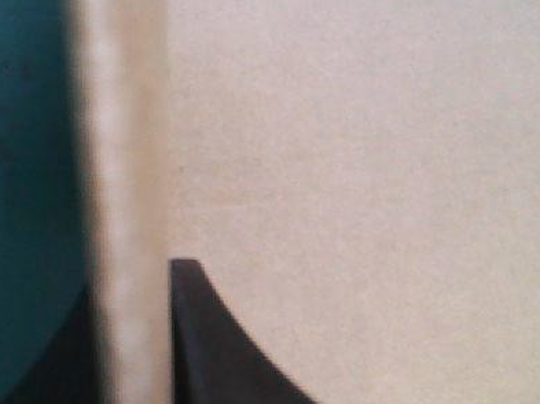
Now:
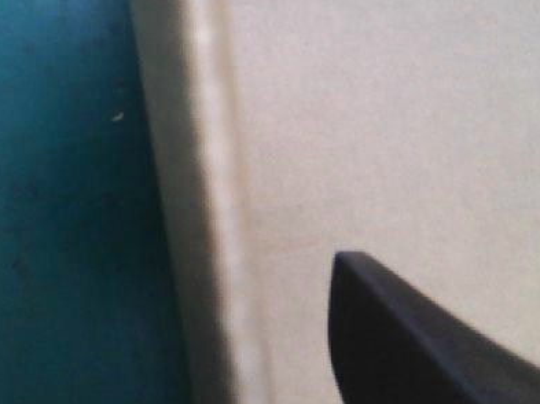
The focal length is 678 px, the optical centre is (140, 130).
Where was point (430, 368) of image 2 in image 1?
on the gripper
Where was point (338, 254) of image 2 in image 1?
on the gripper
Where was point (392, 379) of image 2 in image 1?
on the gripper
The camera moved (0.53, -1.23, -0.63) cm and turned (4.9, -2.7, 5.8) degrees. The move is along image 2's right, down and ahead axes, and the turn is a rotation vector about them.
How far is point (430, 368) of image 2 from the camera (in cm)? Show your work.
Match in image 1: it moves with the camera, so can't triangulate
Depth by eye: about 8.3 cm
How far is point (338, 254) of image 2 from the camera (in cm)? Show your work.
Match in image 1: it moves with the camera, so can't triangulate
Depth by eye: about 11.6 cm
